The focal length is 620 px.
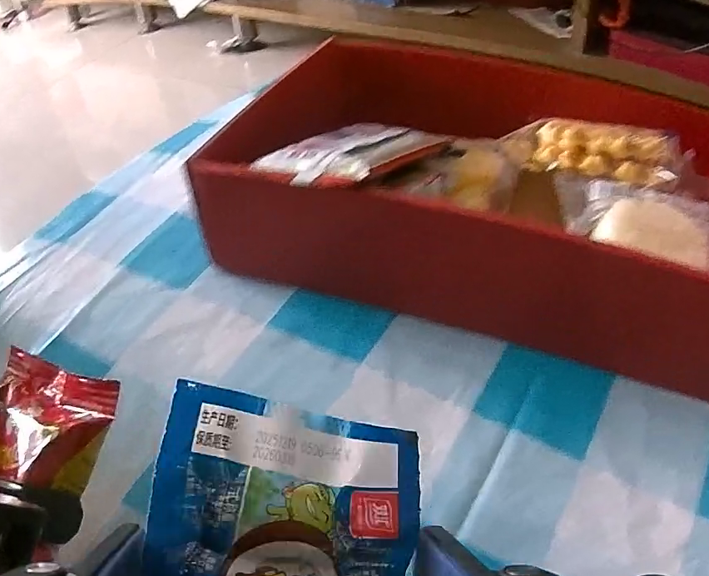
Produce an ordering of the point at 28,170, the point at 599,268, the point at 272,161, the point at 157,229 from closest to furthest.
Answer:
the point at 599,268 < the point at 272,161 < the point at 157,229 < the point at 28,170

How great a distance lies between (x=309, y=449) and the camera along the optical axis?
0.437ft

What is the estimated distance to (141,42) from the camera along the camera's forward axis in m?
1.45

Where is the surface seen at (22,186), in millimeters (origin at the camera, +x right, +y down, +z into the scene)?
(-594, -208, 1017)

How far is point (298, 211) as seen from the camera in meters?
0.29

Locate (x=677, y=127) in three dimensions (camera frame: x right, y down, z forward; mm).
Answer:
(209, -110, 356)

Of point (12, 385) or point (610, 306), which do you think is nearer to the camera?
point (12, 385)

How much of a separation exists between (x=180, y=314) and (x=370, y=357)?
104 millimetres

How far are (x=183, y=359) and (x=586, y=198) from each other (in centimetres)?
21.3

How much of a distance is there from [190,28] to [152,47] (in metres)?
0.12

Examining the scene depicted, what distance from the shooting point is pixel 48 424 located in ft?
0.62

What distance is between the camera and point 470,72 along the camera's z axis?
39.4cm

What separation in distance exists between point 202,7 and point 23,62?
2.362 ft

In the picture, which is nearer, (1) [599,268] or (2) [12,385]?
(2) [12,385]

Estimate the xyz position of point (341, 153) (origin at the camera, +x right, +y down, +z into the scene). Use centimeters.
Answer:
(-0.5, -6.3, 28.9)

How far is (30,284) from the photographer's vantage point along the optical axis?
351 mm

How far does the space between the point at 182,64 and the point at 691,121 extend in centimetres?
117.2

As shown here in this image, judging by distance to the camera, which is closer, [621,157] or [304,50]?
[621,157]

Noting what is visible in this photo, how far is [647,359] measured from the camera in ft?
0.85

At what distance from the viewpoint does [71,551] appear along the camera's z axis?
8.82 inches

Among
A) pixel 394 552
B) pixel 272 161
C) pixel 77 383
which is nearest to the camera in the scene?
pixel 394 552

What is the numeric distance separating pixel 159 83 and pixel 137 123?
175 mm

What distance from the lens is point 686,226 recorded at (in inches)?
10.41
